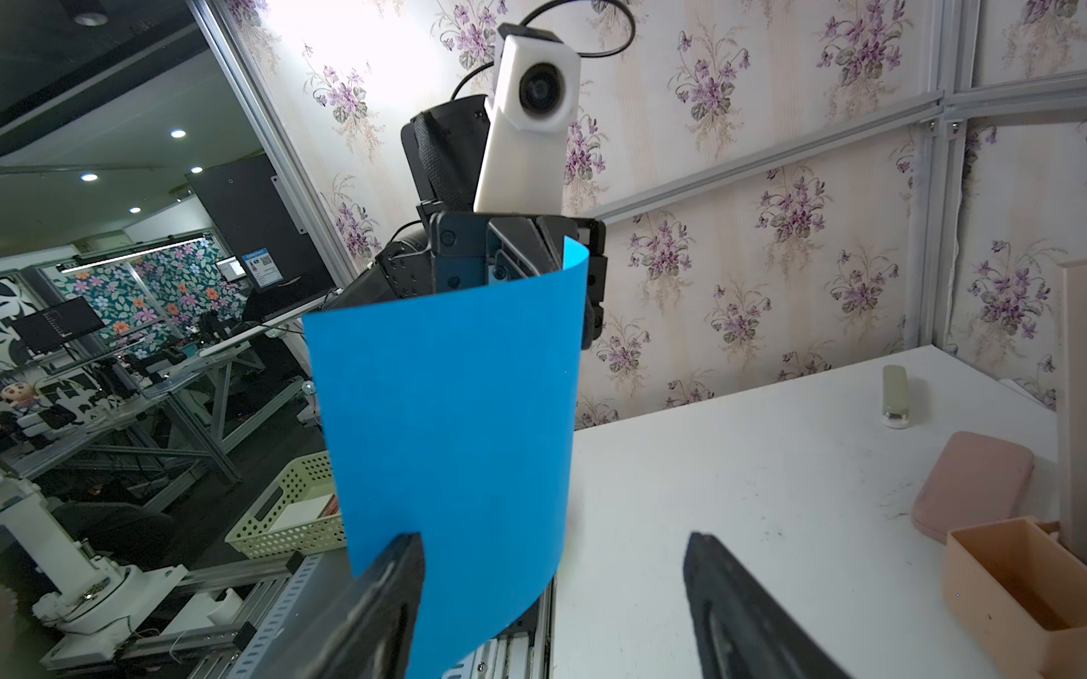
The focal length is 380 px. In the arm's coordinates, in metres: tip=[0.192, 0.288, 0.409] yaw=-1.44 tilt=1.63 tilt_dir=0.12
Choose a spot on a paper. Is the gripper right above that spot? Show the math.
Paper: pixel (447, 375)
Going straight down, the gripper lands: below the picture
Offset right in the picture ≈ -0.010 m
Offset up in the picture ≈ 0.009 m
Picture right, in the arm's axes = (cos(yaw), sin(yaw)) = (cos(-1.44), sin(-1.44)) = (0.130, -0.991)
Picture up, in the arm's axes = (-sin(yaw), cos(yaw)) = (0.991, 0.130)
Move = offset right · picture right + offset up · picture up = -0.010 · (0.130, -0.991) + 0.009 · (0.991, 0.130) = (0.008, 0.011) m
Goal = tip + move = (0.192, 0.288) + (0.008, 0.011) = (0.200, 0.299) m
Length of the move = √(0.008² + 0.011²) = 0.014 m
Lined up (within 0.02 m)? 0.014 < 0.02, so yes
